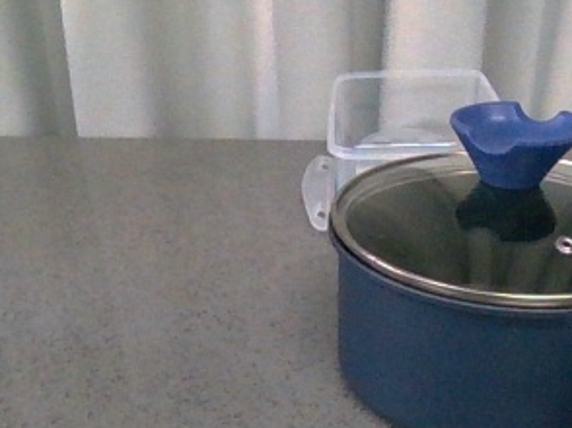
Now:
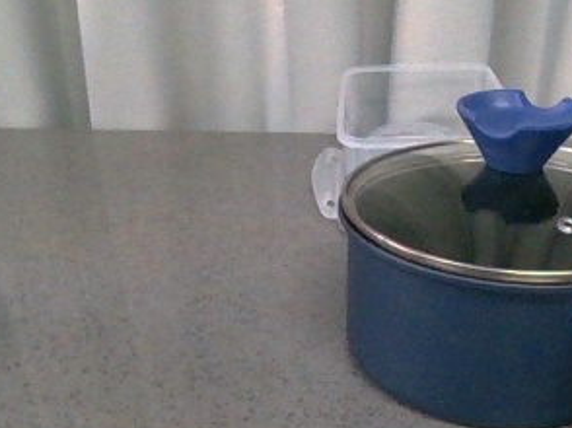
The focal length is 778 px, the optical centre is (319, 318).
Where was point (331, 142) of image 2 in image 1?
[322, 151]
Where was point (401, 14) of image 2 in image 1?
[392, 19]
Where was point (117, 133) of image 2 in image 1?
[103, 141]
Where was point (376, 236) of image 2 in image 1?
[367, 257]
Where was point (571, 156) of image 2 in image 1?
[567, 169]
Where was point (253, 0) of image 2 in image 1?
[242, 6]
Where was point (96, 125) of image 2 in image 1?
[81, 132]
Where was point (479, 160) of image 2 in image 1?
[473, 173]
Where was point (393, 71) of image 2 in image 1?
[385, 76]
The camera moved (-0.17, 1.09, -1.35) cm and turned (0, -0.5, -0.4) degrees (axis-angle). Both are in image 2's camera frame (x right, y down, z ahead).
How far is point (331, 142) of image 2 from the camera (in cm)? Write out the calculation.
In image 1: (322, 151)
Lens distortion: small
Corrected for the turn = (322, 151) rotated by (0, 0.5, 0.4) degrees = (330, 151)
Parallax in y = 151 - 142 = 9 px, too small to triangulate
Depth ≈ 74.0 cm
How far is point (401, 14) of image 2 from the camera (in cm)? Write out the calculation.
In image 1: (392, 19)
Lens distortion: small
Corrected for the turn = (392, 19) rotated by (0, 0.5, 0.4) degrees = (401, 19)
Parallax in y = 19 - 14 = 5 px, too small to triangulate
Depth ≈ 70.9 cm
